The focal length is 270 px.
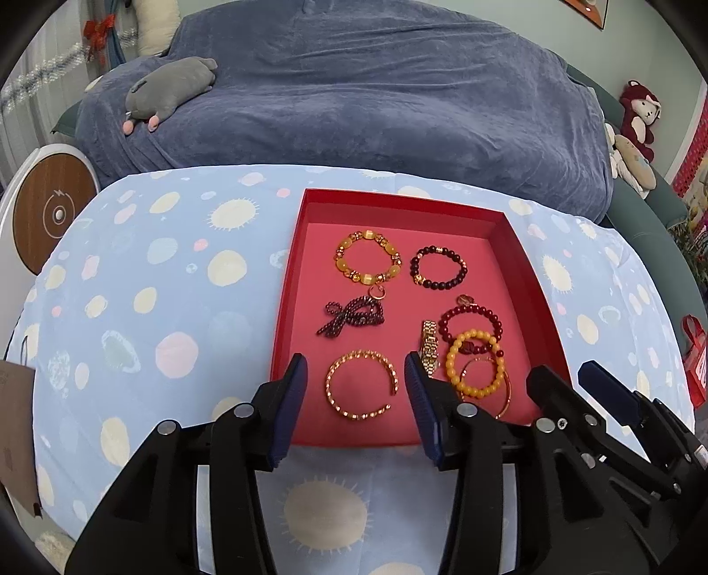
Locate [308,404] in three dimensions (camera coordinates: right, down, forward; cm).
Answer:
(-3.6, 9.1, 19.7)

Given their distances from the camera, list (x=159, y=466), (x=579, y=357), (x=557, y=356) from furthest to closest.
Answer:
1. (x=579, y=357)
2. (x=557, y=356)
3. (x=159, y=466)

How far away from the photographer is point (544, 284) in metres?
0.297

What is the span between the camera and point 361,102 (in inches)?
28.64

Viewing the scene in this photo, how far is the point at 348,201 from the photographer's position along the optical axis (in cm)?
28.8

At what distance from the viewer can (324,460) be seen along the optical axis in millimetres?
173

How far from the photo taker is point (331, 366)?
21.3 cm

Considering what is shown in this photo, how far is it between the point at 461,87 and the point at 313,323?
113.1cm

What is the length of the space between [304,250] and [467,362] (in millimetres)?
200

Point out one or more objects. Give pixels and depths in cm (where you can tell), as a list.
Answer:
- shallow red cardboard tray (292,283)
- slate-blue velvety sofa throw (376,97): 76.8 cm

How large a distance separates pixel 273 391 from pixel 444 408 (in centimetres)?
5.9

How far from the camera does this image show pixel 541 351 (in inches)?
8.43

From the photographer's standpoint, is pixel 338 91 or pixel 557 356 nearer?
pixel 557 356

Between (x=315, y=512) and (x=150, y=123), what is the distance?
1.107 m

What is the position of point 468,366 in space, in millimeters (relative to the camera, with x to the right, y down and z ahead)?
(104, 72, 226)

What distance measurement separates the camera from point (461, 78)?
811mm

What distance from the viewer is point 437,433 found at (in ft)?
0.232

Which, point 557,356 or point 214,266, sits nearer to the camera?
point 557,356
